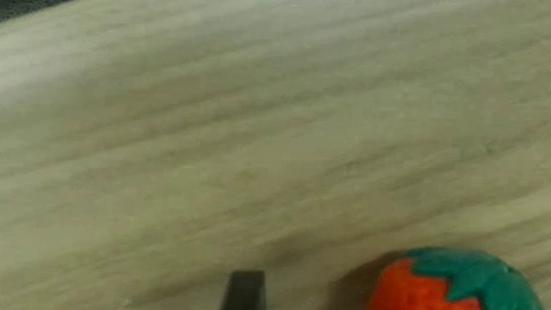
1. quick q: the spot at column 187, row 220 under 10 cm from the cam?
No
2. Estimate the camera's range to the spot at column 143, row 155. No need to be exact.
18 cm.
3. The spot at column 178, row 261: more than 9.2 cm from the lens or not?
Yes
